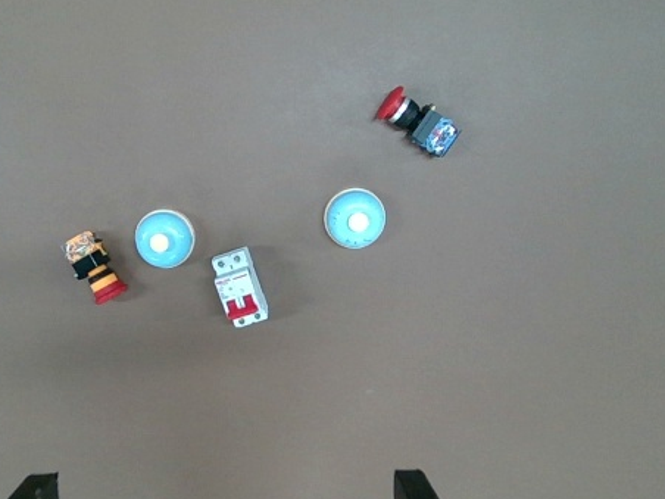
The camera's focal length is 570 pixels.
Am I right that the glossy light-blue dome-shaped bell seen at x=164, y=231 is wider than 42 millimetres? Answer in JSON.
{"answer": true}

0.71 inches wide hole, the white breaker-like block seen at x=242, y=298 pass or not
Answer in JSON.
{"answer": false}

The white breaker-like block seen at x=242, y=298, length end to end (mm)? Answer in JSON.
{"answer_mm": 75}

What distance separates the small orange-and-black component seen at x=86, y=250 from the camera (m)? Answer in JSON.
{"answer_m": 0.605}

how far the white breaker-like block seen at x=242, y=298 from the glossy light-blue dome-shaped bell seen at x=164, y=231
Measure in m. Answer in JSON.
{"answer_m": 0.107}

